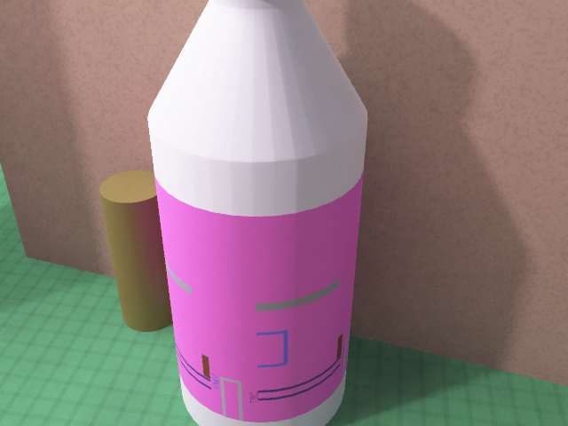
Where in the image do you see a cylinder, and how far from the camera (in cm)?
(137, 249), 25.8 cm

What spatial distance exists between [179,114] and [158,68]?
0.259 feet

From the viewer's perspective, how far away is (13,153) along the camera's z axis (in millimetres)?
294

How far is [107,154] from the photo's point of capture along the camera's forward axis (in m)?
0.275

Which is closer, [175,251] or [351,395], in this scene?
[175,251]

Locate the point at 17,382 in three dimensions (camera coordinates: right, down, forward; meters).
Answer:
(-0.113, 0.071, 0.258)

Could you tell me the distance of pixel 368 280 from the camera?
26.3 cm

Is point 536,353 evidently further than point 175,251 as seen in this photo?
Yes

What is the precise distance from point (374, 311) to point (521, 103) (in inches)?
4.39

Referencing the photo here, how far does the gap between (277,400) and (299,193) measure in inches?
3.35

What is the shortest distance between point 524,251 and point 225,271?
11.8cm

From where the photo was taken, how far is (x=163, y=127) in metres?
0.177

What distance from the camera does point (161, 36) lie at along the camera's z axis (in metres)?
0.235

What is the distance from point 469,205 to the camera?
22.9cm

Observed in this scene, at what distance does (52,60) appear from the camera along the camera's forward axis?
25.8 centimetres

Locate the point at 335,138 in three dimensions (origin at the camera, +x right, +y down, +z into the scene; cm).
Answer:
(1.5, -2.1, 17.3)

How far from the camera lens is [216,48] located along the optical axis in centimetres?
16.7

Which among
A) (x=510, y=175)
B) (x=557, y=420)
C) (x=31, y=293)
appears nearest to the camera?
(x=510, y=175)
